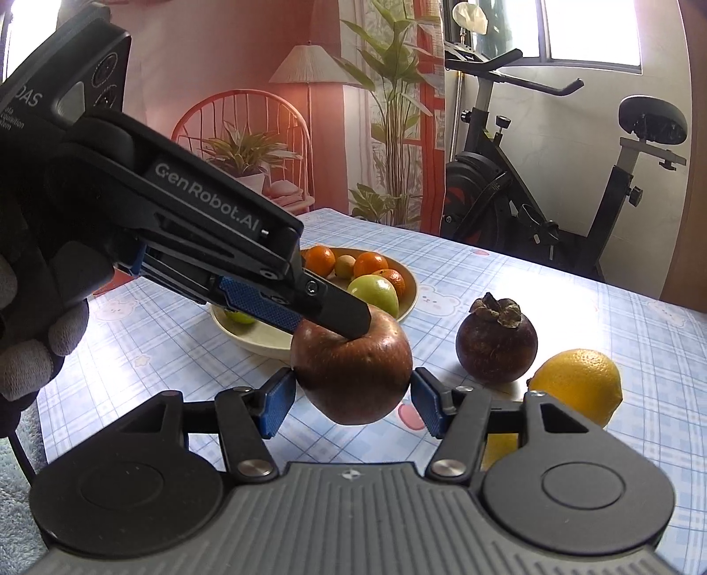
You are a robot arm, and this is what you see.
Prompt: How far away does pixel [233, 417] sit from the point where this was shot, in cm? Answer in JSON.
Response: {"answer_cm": 7.6}

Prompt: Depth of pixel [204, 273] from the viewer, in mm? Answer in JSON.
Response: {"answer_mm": 160}

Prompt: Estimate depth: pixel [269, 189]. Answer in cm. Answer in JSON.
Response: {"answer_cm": 89.5}

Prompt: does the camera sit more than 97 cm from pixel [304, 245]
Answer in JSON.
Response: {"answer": false}

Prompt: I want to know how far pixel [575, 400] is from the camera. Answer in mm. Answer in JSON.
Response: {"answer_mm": 146}

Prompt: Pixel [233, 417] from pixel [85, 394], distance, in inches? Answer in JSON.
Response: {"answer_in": 9.7}

